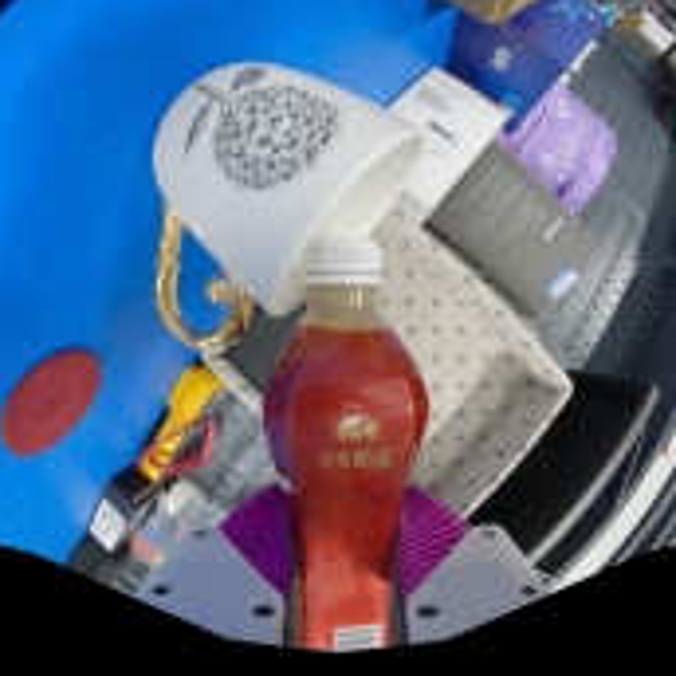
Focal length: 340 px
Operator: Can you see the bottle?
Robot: Yep.
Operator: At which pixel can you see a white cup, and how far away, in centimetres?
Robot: (273, 147), 8 cm
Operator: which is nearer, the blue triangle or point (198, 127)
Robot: No blue triangle in view.
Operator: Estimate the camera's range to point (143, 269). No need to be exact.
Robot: 16 cm.
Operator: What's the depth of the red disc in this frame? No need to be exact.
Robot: 14 cm.
